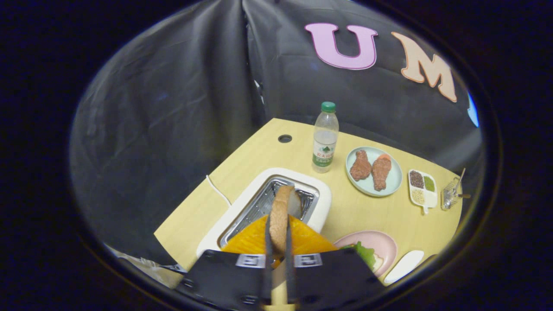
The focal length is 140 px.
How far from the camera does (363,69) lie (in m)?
0.366

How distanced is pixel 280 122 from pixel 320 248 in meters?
0.625

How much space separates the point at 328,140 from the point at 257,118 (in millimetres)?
535

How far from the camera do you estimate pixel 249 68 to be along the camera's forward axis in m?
0.566

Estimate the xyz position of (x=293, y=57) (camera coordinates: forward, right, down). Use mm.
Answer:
(470, 64, -534)

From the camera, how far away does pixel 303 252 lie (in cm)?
7.4

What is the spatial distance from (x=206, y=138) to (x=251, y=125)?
0.855ft

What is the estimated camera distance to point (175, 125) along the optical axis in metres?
0.438

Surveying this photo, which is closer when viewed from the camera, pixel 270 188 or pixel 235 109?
pixel 270 188

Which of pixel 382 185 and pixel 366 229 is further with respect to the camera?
pixel 382 185

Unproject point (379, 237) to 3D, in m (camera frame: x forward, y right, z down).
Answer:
(0.224, 0.240, 0.210)

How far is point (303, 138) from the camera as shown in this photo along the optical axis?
53.7 cm

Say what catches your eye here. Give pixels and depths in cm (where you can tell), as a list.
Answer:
- pale green plate [391,183]: 33.2 cm
- pink plate [384,244]
- clear water bottle [325,138]
- leafy greens [365,252]: 20.0 cm
- white toaster [322,203]: 17.3 cm
- white tray [406,265]

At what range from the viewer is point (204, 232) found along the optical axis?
30.5cm

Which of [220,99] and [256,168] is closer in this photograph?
[256,168]

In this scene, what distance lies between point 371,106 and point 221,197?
700 millimetres

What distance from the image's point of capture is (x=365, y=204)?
1.040 feet

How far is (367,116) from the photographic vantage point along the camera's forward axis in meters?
0.519
